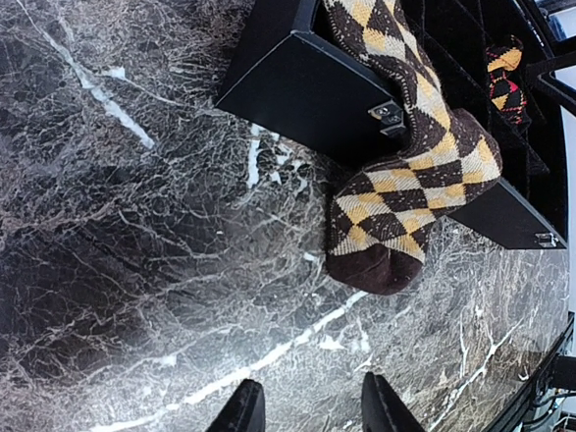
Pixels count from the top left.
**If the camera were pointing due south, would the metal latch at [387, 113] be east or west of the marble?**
west

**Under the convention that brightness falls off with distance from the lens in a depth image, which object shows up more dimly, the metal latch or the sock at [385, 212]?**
the sock

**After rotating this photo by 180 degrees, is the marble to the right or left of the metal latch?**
right

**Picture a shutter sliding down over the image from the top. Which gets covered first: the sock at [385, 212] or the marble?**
the sock

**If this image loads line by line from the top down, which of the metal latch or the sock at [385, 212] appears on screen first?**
the metal latch

